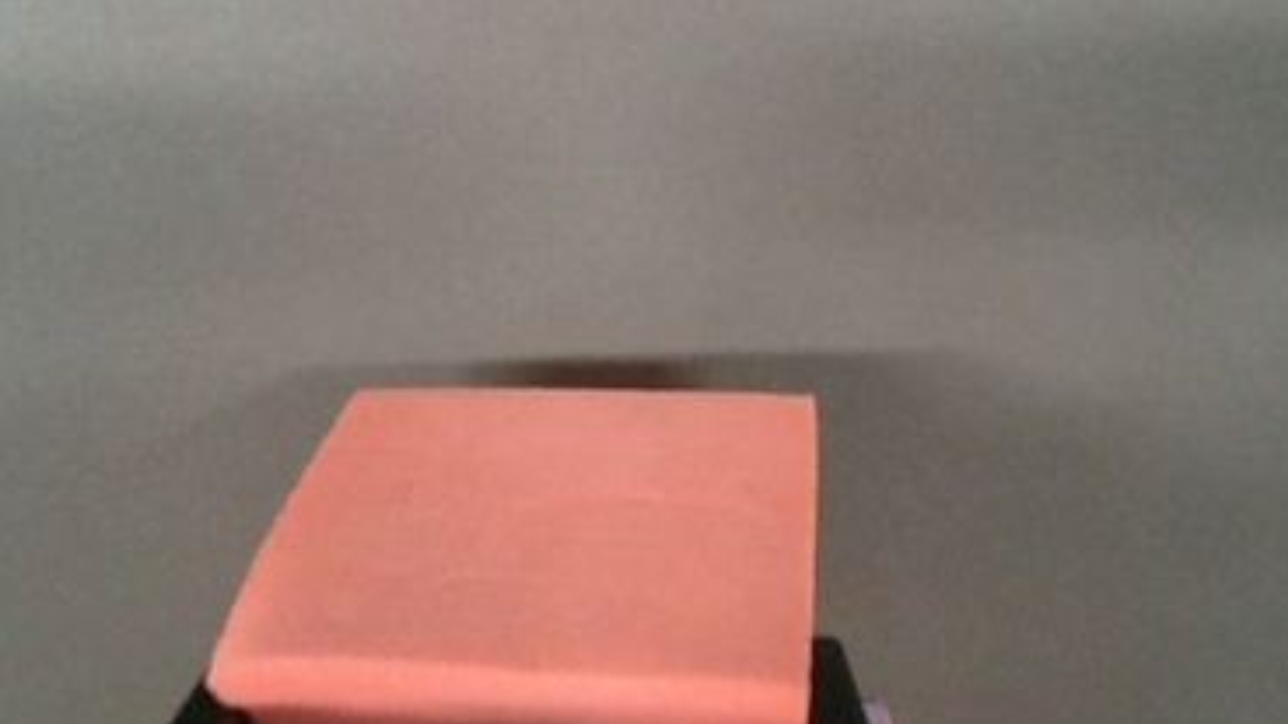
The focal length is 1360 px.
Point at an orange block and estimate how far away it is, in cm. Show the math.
Pixel: (512, 652)
Endpoints: (253, 720), (803, 720)
Apparent span = 803 − 253 = 550 px
True span ≈ 5.4 cm
Depth = focal length × true span / apparent span = 1360 × 5.4 / 550 = 13.4 cm
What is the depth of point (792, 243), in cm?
20.8
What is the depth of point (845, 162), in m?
0.205
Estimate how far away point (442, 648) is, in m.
0.135
